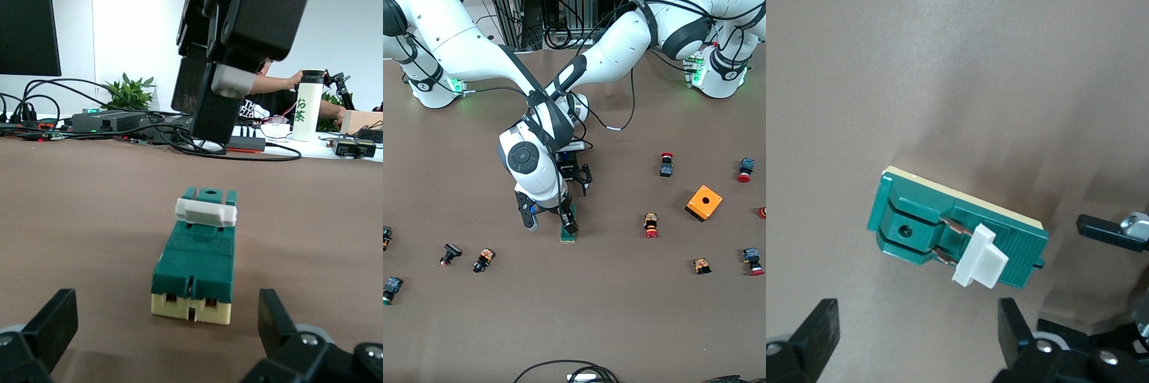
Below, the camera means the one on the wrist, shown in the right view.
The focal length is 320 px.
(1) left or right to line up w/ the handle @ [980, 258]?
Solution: right
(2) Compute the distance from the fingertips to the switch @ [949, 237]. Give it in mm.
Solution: 58
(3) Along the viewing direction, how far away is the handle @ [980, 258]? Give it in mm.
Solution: 186
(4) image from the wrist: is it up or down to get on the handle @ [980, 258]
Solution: up
